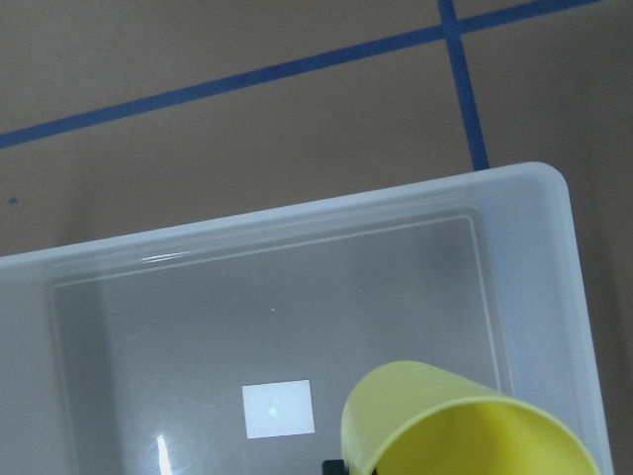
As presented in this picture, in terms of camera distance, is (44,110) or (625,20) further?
(44,110)

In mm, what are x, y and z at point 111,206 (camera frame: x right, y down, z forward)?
(-151, -25, 339)

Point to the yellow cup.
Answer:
(465,426)

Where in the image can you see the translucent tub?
(296, 213)

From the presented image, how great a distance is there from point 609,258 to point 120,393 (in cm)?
34.7

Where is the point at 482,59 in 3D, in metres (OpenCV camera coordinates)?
(0.111, -0.122, 0.310)

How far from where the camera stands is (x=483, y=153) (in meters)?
0.308

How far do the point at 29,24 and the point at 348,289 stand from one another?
1.033ft

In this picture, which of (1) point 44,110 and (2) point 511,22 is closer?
(2) point 511,22

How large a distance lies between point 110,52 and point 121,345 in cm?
21.6

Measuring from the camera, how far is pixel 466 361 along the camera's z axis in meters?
0.306

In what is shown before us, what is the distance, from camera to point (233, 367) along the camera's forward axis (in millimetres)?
324

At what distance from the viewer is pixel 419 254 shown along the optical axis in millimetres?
310

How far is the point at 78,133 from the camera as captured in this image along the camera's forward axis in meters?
0.343

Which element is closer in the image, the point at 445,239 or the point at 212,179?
the point at 445,239

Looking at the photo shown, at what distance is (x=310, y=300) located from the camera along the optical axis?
0.319 meters

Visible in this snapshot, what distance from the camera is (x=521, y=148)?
1.004 ft

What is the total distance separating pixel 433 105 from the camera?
0.313 metres

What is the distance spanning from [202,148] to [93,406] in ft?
0.660
